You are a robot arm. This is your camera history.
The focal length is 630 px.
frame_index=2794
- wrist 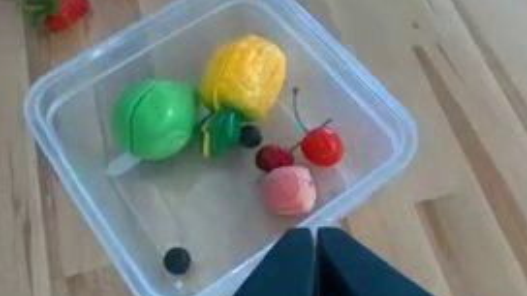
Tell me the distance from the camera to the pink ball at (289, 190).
37.4cm.
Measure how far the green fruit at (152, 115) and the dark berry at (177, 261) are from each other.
8.9cm.
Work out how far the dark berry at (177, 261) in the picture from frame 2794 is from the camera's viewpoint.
36.6cm.
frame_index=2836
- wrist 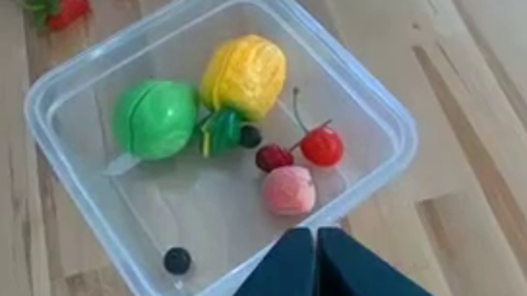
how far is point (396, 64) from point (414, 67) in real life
1.2cm.
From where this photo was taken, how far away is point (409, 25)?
45.2cm.
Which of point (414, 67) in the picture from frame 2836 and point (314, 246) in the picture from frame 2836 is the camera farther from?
Point (414, 67) in the picture from frame 2836.
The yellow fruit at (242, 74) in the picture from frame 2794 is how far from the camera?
39.1cm.
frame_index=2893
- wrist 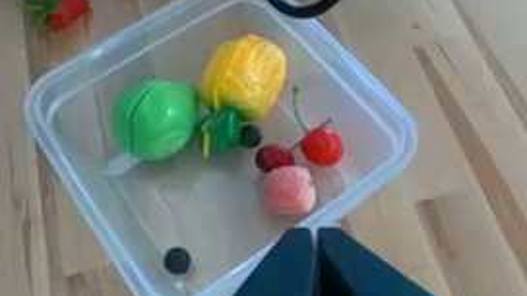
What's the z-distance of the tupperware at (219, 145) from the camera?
39.9cm.
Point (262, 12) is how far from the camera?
46.2cm.
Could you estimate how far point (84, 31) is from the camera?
46.0cm.
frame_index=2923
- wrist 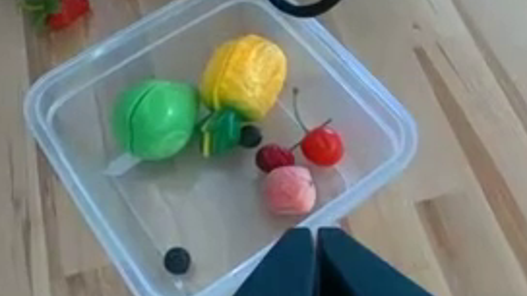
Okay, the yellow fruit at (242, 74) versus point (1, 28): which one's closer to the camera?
The yellow fruit at (242, 74).
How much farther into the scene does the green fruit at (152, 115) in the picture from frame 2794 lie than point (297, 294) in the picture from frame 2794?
30.3cm.
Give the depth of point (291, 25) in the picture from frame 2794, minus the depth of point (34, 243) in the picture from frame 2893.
7.3cm.
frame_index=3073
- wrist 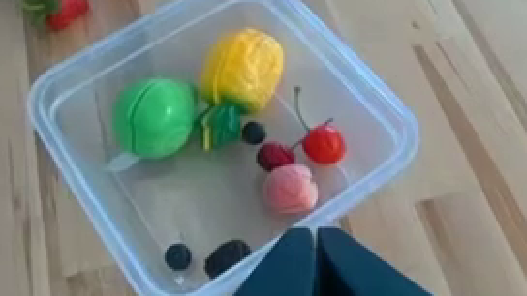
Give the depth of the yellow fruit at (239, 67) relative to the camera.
39.1cm.
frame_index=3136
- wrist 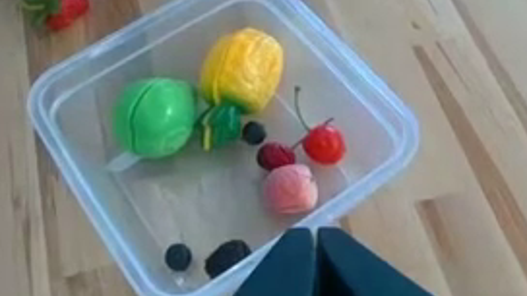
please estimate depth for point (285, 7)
46.4cm.
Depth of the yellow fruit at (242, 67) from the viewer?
39.1cm.
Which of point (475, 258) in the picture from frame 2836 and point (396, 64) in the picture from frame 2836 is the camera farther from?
Point (396, 64) in the picture from frame 2836.
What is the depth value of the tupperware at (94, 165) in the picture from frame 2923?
40.7cm.
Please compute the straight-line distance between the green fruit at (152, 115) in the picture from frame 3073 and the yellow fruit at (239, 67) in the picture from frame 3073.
6.1cm.
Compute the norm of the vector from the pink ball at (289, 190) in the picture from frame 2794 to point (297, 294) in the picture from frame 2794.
29.5cm.
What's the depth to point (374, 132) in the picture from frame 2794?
41.2cm.
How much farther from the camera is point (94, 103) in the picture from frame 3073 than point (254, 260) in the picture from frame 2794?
5.6cm.
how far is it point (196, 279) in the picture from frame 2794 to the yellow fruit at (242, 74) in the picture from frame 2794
12.6cm.
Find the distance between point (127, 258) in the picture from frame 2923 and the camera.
37.2cm.
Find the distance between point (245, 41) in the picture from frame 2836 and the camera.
40.0cm.
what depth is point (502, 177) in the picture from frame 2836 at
39.4cm.
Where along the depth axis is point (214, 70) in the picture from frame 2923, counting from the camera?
39.7cm.
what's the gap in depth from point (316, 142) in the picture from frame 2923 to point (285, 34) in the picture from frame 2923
6.1cm.
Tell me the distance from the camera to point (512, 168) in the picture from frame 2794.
39.6cm.
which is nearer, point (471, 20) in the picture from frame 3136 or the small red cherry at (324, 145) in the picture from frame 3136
The small red cherry at (324, 145) in the picture from frame 3136.
